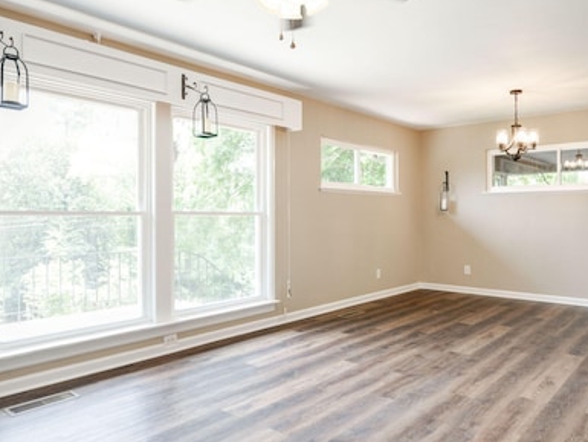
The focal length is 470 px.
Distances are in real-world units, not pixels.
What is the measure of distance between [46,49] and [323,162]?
10.9 feet

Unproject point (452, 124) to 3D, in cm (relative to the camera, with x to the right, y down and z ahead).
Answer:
(241, -146, 715)

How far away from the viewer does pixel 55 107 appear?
11.3 ft

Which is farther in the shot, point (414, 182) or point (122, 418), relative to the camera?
point (414, 182)

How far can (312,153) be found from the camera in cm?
558

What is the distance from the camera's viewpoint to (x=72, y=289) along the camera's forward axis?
140 inches

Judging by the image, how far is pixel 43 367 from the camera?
10.8 feet

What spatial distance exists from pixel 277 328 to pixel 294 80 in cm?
260

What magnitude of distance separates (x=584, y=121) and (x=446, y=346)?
3.81 metres

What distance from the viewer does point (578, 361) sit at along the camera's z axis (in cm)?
387

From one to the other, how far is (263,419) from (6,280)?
197 centimetres

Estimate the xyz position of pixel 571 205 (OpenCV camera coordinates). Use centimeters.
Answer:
(364, -20, 617)

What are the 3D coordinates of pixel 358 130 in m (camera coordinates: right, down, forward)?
(0.86, -1.21, 6.29)

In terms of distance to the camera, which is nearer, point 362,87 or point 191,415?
point 191,415

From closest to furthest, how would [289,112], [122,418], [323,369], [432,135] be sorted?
[122,418] → [323,369] → [289,112] → [432,135]

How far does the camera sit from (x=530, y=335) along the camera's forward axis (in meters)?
4.67

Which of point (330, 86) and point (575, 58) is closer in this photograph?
point (575, 58)

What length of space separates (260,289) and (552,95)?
400 centimetres

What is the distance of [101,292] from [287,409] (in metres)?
1.79

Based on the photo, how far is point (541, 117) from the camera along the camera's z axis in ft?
21.1

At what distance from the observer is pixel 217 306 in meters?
4.57

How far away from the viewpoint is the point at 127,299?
389cm

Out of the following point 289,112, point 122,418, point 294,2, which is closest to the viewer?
point 294,2
